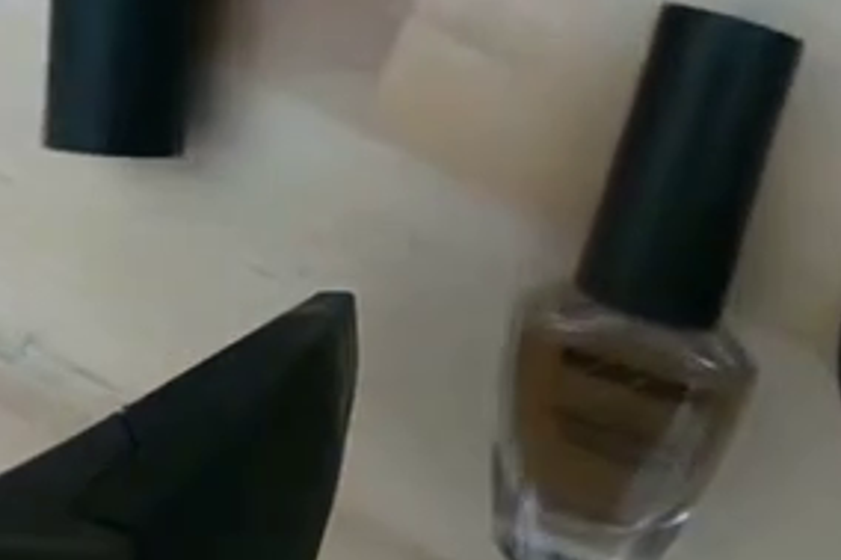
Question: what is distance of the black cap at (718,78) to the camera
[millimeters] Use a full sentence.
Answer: The distance between the lens and the black cap at (718,78) is 97 millimeters.

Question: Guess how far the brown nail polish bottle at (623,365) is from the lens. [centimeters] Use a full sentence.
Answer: Along the camera's viewing axis, the brown nail polish bottle at (623,365) is 10.0 centimeters out.

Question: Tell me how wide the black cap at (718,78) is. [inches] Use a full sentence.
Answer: The breadth of the black cap at (718,78) is about 0.6 inches.

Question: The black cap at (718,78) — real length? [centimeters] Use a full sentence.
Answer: The longest measurement of the black cap at (718,78) is around 3.1 centimeters.

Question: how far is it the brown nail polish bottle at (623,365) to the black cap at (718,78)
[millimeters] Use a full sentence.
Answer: The vector from the brown nail polish bottle at (623,365) to the black cap at (718,78) has a length of 31 millimeters.

